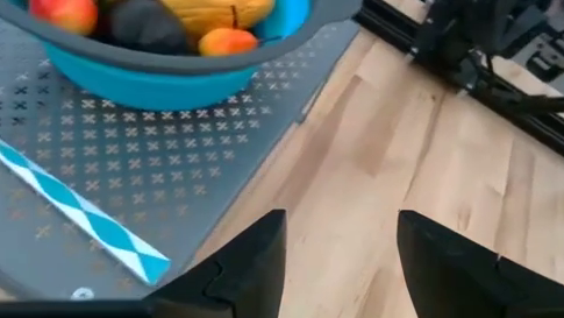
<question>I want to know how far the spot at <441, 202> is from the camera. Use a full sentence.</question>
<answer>The estimated depth of the spot at <441, 202> from the camera is 47.9 cm.</answer>
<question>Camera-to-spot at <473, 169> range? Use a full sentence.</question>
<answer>The spot at <473, 169> has a depth from the camera of 52.8 cm.</answer>
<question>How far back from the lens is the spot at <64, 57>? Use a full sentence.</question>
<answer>The z-distance from the camera to the spot at <64, 57> is 21.4 cm.</answer>
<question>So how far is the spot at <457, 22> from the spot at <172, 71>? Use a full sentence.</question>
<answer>Measured in 3D, the distance from the spot at <457, 22> to the spot at <172, 71> is 53.8 cm.</answer>
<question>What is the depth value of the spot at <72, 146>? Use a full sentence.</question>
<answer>The distance between the lens and the spot at <72, 146> is 22.1 cm.</answer>
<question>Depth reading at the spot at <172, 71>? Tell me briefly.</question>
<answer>The spot at <172, 71> is at a depth of 16.9 cm.</answer>
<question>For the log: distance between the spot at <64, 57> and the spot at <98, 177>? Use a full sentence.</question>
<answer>Measured point to point, the spot at <64, 57> and the spot at <98, 177> are 6.8 cm apart.</answer>
